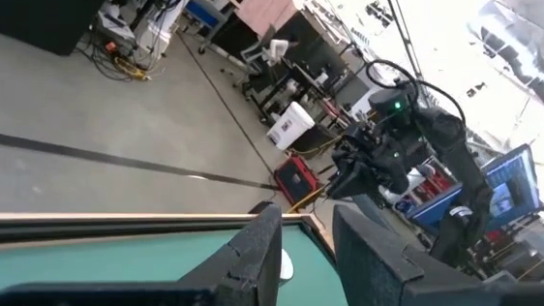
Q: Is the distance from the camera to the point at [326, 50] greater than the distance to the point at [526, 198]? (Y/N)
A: Y
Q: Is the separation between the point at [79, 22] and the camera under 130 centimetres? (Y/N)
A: N
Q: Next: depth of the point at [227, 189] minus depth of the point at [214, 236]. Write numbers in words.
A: one hundred ninety-nine centimetres
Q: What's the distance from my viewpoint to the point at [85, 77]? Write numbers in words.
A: two hundred twenty-eight centimetres
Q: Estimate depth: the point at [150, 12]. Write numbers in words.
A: three hundred twenty-three centimetres
